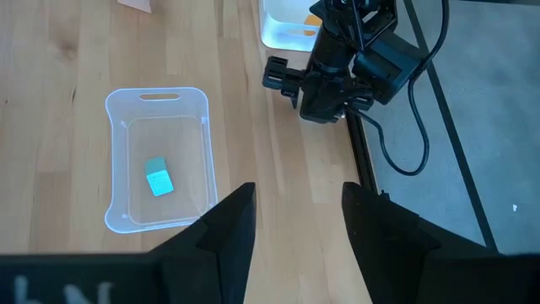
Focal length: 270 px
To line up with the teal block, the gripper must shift left.
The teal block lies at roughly 16.3 inches from the camera.
